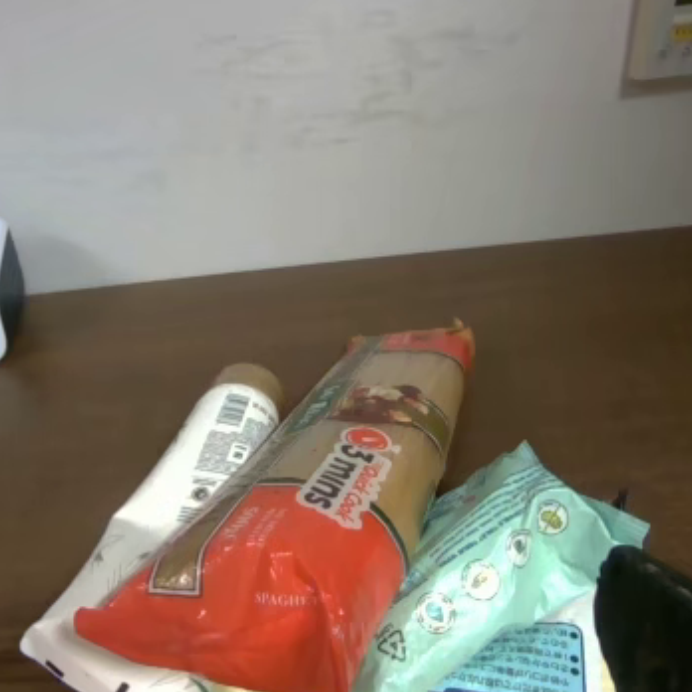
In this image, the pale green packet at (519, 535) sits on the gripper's right.
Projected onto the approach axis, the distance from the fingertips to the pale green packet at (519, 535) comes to 12 cm.
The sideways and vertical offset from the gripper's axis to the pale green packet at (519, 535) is 9 cm to the right and 10 cm down.
